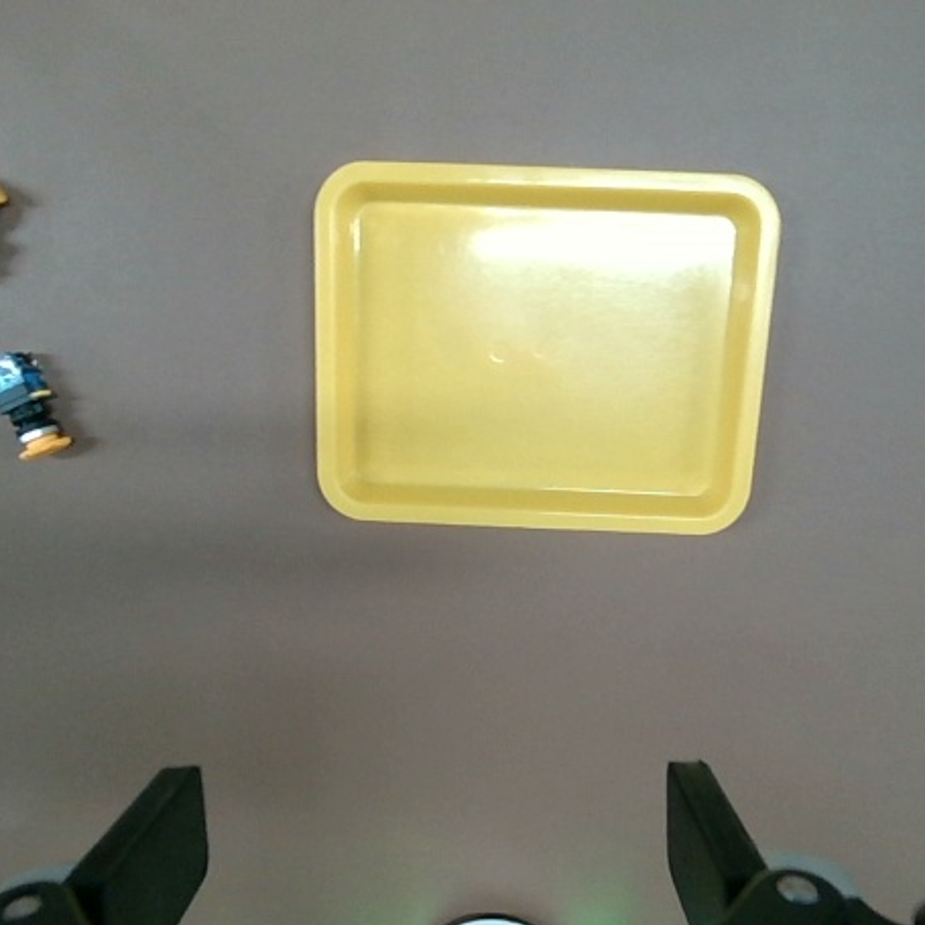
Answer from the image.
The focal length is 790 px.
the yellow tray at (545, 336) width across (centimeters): 32.8
